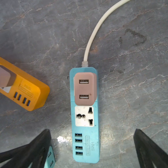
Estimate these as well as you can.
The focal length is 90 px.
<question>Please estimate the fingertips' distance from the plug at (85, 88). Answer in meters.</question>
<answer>0.049</answer>
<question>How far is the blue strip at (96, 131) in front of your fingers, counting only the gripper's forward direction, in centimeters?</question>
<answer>4.7</answer>
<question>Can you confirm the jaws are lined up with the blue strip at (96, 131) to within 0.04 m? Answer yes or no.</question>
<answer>no</answer>
